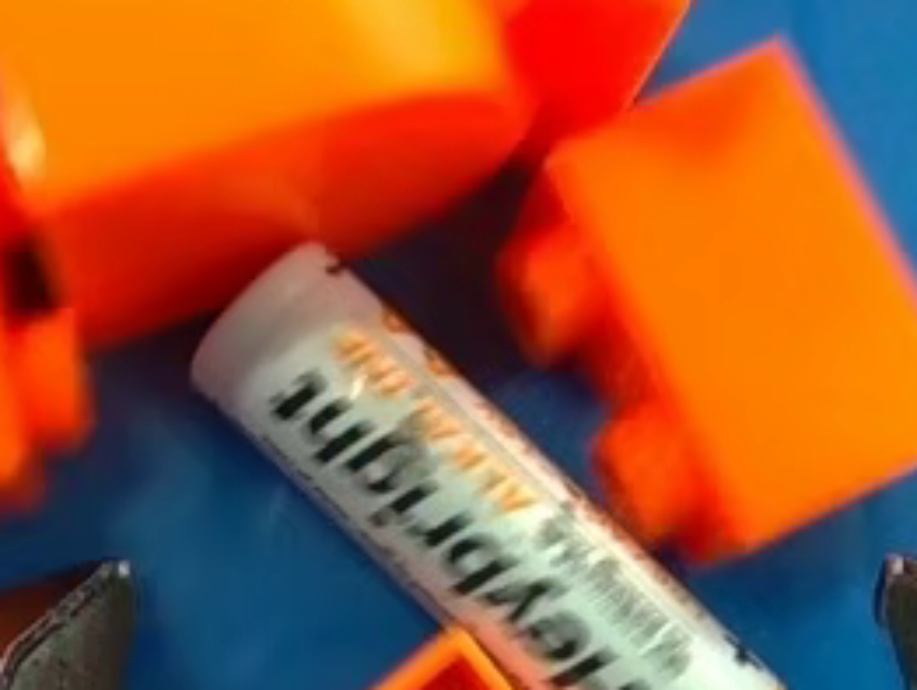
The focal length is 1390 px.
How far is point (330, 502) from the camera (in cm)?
11.4
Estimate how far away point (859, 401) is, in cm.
11.0
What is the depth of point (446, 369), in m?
0.11
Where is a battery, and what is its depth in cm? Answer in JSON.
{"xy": [484, 523], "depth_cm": 11.0}
